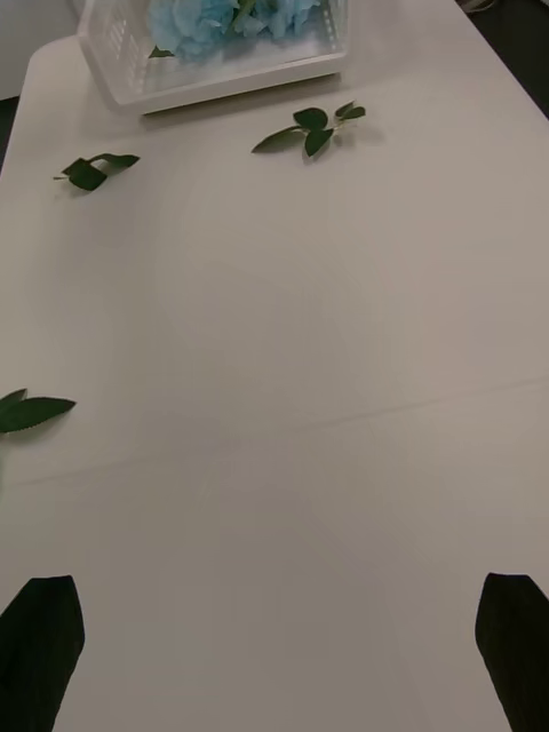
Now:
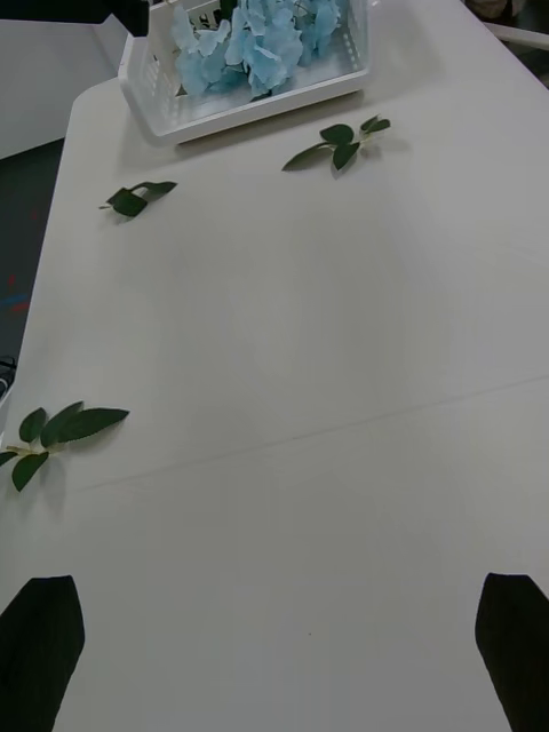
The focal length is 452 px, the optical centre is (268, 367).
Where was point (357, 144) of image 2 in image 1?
[331, 131]
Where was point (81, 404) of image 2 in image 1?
[24, 392]
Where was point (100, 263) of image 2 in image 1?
[51, 239]
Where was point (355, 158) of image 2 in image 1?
[327, 145]
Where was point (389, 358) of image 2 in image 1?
[351, 358]
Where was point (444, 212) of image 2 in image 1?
[415, 208]
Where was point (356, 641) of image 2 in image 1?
[303, 652]
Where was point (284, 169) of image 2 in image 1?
[253, 152]
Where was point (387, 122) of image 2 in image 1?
[362, 110]
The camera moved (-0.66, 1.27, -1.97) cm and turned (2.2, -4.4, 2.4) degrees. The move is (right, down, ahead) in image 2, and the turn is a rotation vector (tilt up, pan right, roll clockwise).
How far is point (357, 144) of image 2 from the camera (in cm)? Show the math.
Same point in image 1: (331, 131)
Lens distortion: small
Corrected for the turn = (331, 131) rotated by (-2.2, 4.4, -2.4) degrees = (356, 147)
Disparity in y = 147 - 144 = 3 px, too small to triangulate
Depth: about 58.9 cm
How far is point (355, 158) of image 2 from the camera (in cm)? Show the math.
Same point in image 1: (327, 145)
Lens distortion: small
Corrected for the turn = (327, 145) rotated by (-2.2, 4.4, -2.4) degrees = (352, 161)
Disparity in x = 352 - 355 = -3 px, too small to triangulate
Depth: about 58.9 cm
